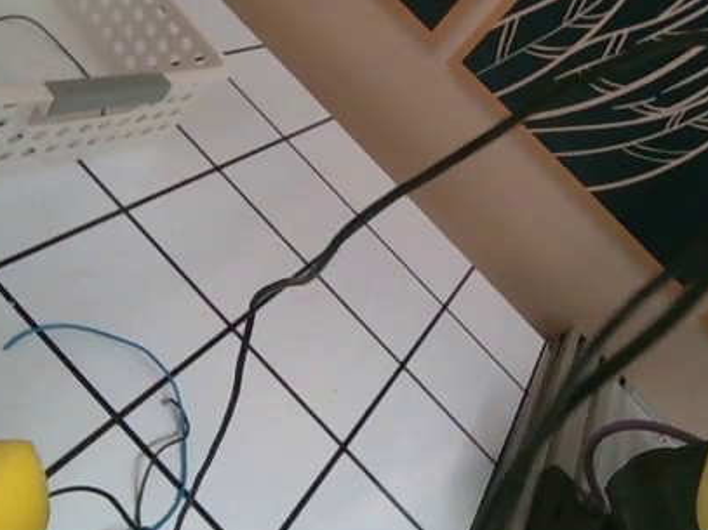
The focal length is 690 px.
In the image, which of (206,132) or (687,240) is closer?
(206,132)

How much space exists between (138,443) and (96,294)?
0.088 m

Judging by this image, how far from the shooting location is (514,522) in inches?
18.43

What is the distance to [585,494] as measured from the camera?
0.507 m

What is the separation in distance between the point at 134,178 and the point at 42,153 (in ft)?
0.242

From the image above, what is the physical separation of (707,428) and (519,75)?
1.329ft

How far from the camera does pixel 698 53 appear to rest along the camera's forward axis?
57.7 cm

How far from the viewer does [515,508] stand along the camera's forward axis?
0.479m

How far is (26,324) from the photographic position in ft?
1.134

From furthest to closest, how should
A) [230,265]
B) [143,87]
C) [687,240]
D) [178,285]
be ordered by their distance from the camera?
[687,240], [230,265], [178,285], [143,87]

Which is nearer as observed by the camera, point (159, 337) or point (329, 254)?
point (159, 337)

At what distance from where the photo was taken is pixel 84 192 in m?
0.419

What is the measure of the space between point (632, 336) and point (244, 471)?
18.72 inches

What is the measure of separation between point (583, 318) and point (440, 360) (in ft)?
0.792

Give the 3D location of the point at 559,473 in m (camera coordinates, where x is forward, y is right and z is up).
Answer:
(0.524, 0.155, -0.157)

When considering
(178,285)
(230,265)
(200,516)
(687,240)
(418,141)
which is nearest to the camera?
(200,516)

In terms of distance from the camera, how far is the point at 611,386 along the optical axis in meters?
0.691

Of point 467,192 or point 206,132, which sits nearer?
point 206,132

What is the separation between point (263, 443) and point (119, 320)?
105 millimetres

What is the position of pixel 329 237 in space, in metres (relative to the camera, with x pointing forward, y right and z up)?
(0.548, -0.019, 0.023)

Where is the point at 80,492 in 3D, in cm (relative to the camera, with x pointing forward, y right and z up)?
(31.3, -12.2, -10.2)

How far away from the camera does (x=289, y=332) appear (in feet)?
1.498

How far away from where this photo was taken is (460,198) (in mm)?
718
